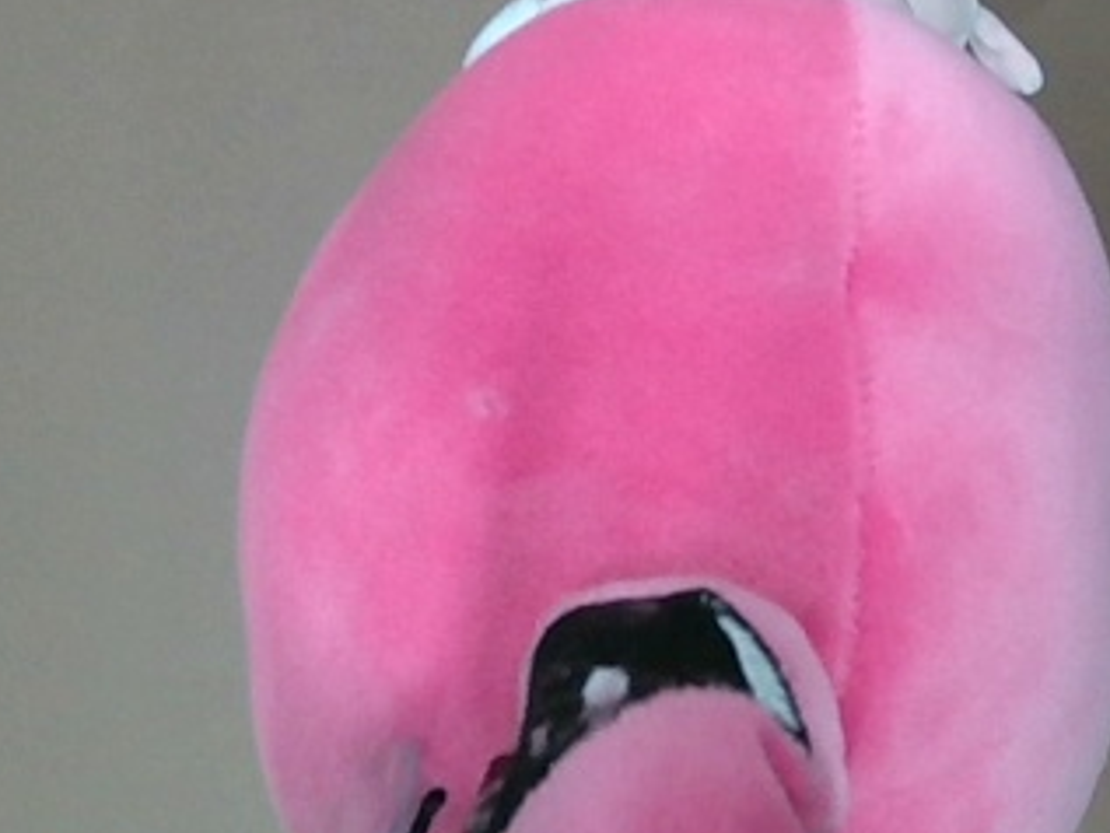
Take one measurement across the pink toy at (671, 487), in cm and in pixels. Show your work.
Physical span: about 14.8 cm
Opposite edges: (334, 231), (1084, 801)
Apparent span = sqrt((1084 - 334)^2 + (801 - 231)^2) = 942 px
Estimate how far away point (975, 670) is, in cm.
18.9
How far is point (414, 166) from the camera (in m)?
0.212
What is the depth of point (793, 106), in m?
0.214
